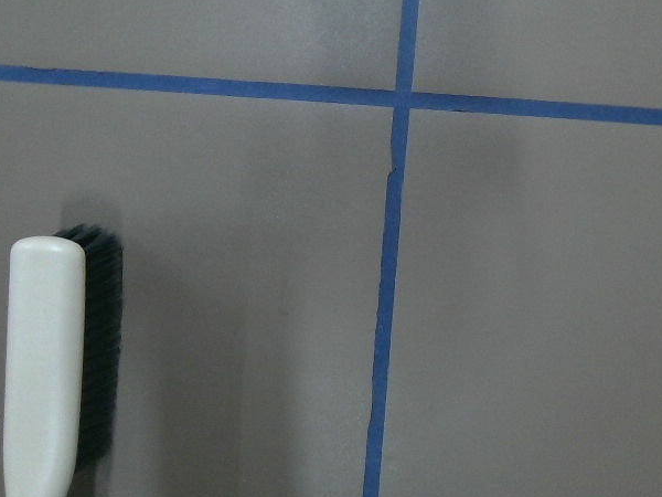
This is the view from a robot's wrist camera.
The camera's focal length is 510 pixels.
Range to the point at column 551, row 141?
12.2 inches
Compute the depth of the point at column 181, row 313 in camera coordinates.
12.8 inches
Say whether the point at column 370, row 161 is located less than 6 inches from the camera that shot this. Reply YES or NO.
NO
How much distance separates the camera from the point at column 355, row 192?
12.5 inches
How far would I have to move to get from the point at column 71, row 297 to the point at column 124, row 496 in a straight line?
5.7 inches
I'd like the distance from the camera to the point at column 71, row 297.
10.9 inches
